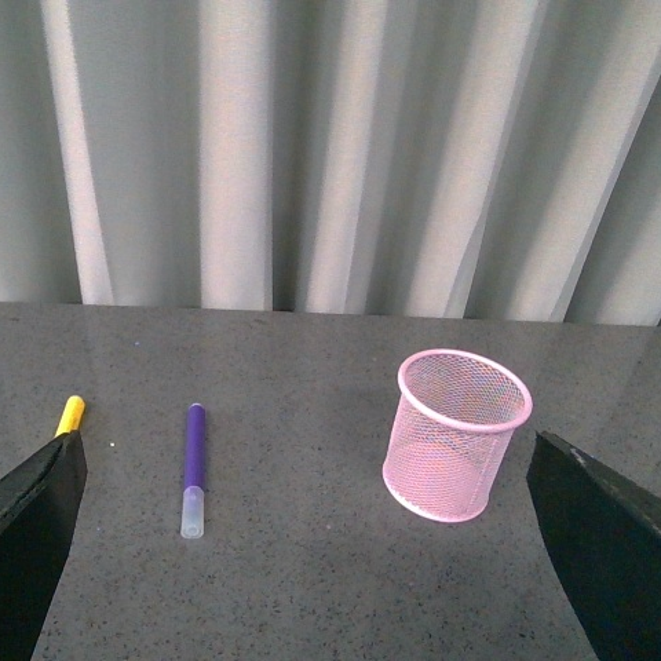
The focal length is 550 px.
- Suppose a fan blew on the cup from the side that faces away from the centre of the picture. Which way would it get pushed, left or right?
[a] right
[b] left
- [b]
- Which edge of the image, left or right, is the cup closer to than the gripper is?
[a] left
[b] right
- [b]
